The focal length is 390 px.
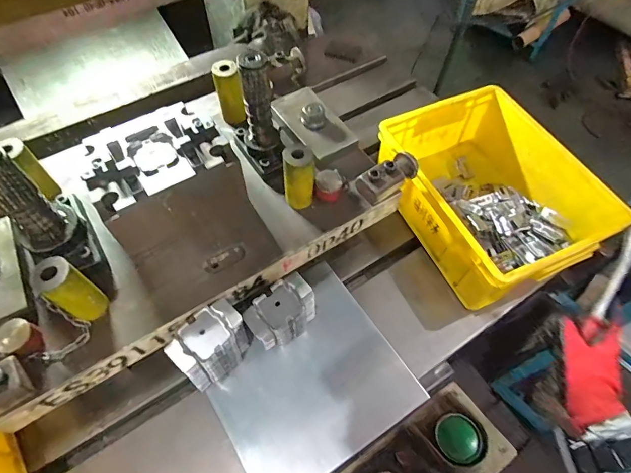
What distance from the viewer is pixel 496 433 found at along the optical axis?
2.124ft

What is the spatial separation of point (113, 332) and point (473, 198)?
0.63m

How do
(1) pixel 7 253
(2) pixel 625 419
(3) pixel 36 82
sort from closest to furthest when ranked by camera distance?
(2) pixel 625 419
(1) pixel 7 253
(3) pixel 36 82

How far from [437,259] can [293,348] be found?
0.29 metres

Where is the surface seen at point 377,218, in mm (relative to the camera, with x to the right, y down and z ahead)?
(99, -29, 615)

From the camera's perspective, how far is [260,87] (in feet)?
1.65

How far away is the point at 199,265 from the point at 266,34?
0.58m

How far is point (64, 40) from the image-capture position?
106.4 cm

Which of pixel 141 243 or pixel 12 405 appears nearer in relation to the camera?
pixel 12 405

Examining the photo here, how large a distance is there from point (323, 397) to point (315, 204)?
28.1cm

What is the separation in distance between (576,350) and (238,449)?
0.44 meters

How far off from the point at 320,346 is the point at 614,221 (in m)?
0.52

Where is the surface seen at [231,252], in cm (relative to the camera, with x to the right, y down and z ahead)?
(-11.8, 2.2, 54.0)

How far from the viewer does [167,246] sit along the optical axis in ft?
1.73

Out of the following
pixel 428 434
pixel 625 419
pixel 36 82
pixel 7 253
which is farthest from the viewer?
pixel 36 82

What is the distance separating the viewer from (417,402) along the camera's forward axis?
563 mm

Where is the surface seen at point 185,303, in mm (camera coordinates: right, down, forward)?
(-170, 88, 508)

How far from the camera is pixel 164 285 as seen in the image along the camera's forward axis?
51.6 centimetres

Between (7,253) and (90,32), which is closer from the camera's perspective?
(7,253)

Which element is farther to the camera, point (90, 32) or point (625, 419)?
point (90, 32)

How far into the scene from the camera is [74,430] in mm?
535

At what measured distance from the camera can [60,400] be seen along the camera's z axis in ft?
1.52

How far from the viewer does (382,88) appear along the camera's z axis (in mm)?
1004
